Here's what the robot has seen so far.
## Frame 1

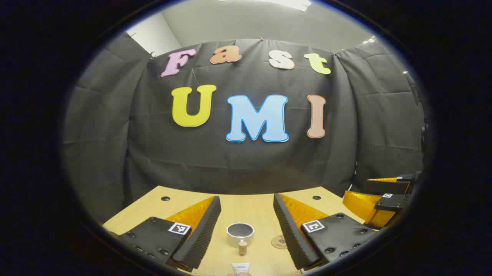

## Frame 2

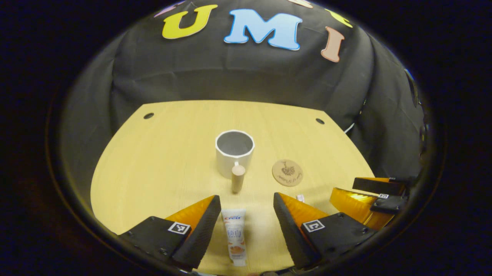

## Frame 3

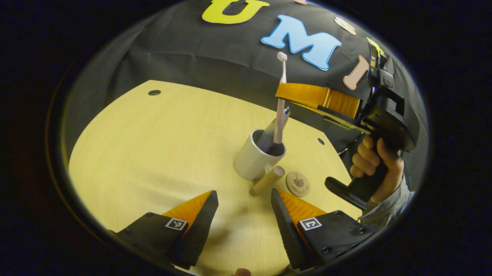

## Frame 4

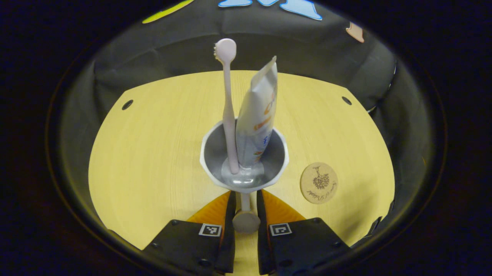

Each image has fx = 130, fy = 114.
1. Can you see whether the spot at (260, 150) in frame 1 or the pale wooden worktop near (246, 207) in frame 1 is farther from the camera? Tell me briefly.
The spot at (260, 150) in frame 1.
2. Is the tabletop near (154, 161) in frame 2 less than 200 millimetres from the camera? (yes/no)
No.
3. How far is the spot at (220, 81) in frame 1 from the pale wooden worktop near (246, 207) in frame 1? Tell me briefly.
675 millimetres
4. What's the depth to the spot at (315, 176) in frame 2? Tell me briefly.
Roughly 259 millimetres from the viewpoint.
